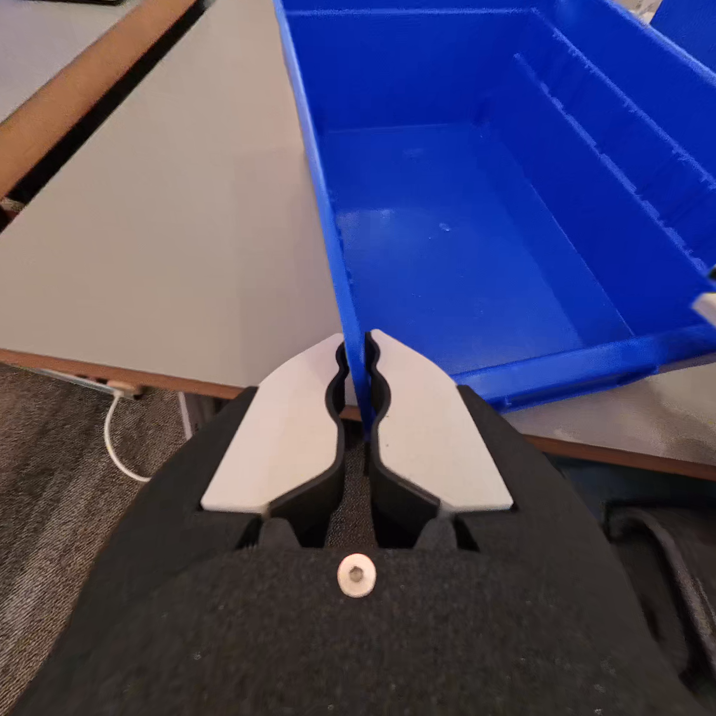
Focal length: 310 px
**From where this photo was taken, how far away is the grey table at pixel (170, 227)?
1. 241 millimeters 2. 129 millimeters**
1

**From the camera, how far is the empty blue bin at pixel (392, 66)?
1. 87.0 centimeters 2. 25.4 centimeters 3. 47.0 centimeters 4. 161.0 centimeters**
2

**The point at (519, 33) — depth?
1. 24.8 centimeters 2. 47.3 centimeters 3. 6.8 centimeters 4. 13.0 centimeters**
1

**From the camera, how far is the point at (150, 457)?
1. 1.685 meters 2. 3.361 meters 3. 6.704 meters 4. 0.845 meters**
4

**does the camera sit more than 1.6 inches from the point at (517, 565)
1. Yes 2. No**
1

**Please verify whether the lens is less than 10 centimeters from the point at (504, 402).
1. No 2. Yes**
1

